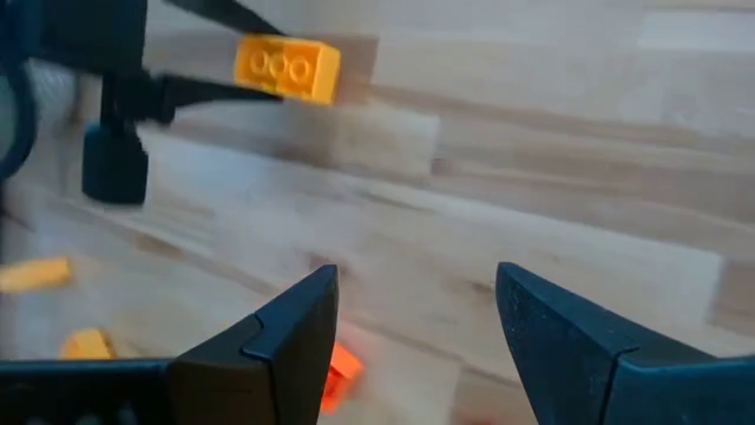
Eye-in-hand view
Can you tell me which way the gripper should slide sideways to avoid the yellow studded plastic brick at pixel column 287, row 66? right
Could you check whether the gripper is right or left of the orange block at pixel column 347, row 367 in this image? right
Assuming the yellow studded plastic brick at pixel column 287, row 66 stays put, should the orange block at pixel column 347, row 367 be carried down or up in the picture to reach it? up
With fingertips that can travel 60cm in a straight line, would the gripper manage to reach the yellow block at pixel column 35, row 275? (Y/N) Y
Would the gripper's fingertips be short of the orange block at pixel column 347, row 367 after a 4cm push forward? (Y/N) Y
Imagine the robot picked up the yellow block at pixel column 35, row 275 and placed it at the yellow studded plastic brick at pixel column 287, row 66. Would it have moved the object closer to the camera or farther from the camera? closer
